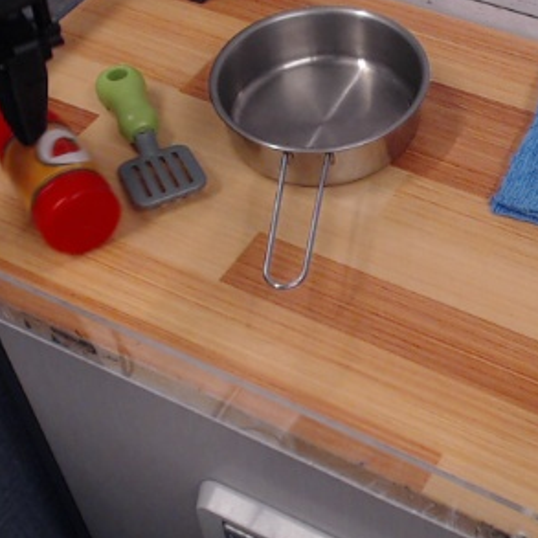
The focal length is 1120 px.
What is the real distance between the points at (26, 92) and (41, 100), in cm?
0.8
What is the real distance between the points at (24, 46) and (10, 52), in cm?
0.6
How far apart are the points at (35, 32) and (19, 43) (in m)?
0.012
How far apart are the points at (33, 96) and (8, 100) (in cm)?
2.2
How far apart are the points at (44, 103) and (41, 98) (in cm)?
0.4
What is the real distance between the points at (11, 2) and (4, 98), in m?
0.057
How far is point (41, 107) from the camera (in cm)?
44.8
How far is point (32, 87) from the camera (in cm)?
43.8
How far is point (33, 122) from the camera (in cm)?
45.1
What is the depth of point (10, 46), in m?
0.428
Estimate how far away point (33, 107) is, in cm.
44.5
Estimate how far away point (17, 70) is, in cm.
42.8
